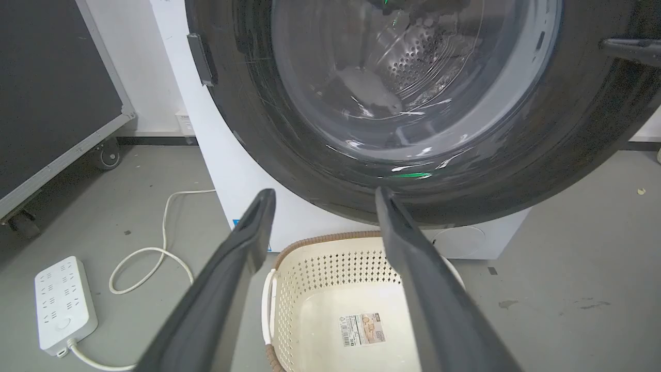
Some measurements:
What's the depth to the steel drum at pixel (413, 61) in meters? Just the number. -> 0.369
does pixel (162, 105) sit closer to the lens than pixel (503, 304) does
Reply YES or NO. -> NO
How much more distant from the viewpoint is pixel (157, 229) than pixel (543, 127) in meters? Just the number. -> 0.407
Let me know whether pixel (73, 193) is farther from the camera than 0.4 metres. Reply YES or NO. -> YES
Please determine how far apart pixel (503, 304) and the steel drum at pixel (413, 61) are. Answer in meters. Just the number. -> 0.532
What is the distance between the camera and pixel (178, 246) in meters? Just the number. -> 0.677
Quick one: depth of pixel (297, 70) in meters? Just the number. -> 0.365
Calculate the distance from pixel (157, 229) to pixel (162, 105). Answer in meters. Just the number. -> 0.557
